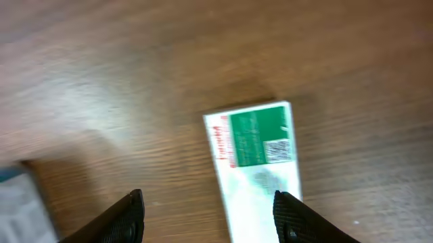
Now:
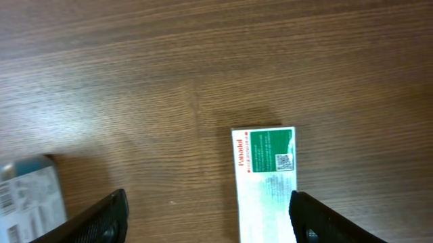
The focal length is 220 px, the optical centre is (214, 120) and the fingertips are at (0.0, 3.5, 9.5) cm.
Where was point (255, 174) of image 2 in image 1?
[240, 169]
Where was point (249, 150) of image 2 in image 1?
[232, 139]
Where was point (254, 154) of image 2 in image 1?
[237, 144]
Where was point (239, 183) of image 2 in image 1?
[222, 181]
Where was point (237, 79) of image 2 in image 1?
[212, 45]
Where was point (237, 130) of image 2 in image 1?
[212, 115]
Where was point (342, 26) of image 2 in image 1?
out of view
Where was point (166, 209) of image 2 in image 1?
[151, 211]
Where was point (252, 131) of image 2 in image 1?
[232, 113]
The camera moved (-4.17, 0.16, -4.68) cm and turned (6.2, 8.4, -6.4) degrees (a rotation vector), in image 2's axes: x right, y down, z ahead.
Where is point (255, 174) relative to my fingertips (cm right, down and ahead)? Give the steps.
Same point in image 1: (240, 169)
Lens distortion: small
Corrected for the turn = (240, 169) rotated by (-6.2, -8.4, 6.4) degrees = (201, 195)
Parallax in x = 201 - 255 = -54 px
Pixels from centre = 201 - 214 = -13 px
Depth = (focal length * move right - pixels from centre * move ahead) / parallax = (220 * (-4.17) - (-13) * (-4.68)) / (-54) = (-917.4 - 60.84) / (-54) = -978.24 / (-54) = 18.1 cm
Right of the camera = (x - centre x) * depth / focal length = (255 - 214) * 18.1 / 220 = 3.4 cm
Down from the camera = (y - centre y) * depth / focal length = (174 - 120) * 18.1 / 220 = 4.4 cm
From the fingertips = (right, down, depth) - fingertips = (3.4, 4.4, 18.1) - (0.0, 3.5, 9.5) = (3.4, 0.9, 8.6) cm
Between the fingers? no
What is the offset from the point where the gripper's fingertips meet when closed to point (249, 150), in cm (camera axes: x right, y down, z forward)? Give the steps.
Same point in image 1: (232, 139)
Lens distortion: small
Corrected for the turn = (232, 139) rotated by (-6.2, -8.4, 6.4) degrees = (196, 163)
Parallax in x = 196 - 249 = -53 px
Pixels from centre = 196 - 214 = -18 px
Depth = (focal length * move right - pixels from centre * move ahead) / parallax = (220 * (-4.17) - (-18) * (-4.68)) / (-53) = (-917.4 - 84.24) / (-53) = -1001.64 / (-53) = 18.9 cm
Right of the camera = (x - centre x) * depth / focal length = (249 - 214) * 18.9 / 220 = 3.0 cm
Down from the camera = (y - centre y) * depth / focal length = (150 - 120) * 18.9 / 220 = 2.6 cm
From the fingertips = (right, down, depth) - fingertips = (3.0, 2.6, 18.9) - (0.0, 3.5, 9.5) = (3.0, -0.9, 9.4) cm
Between the fingers? no
